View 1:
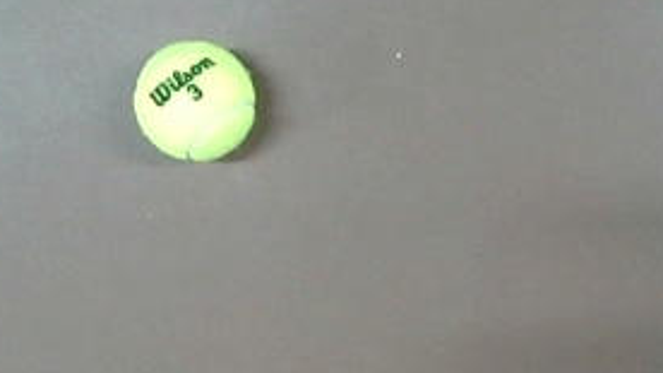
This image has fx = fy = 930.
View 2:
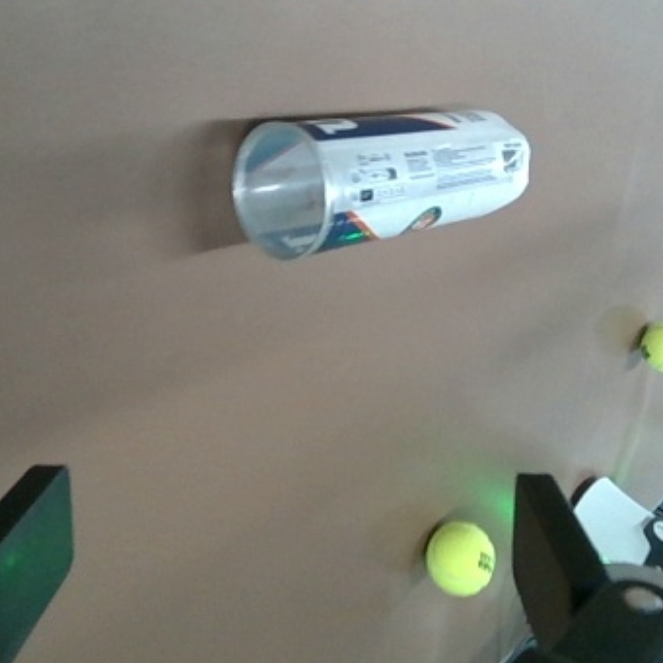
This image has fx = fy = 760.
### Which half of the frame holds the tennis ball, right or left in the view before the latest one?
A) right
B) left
B)

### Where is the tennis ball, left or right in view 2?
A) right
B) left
A)

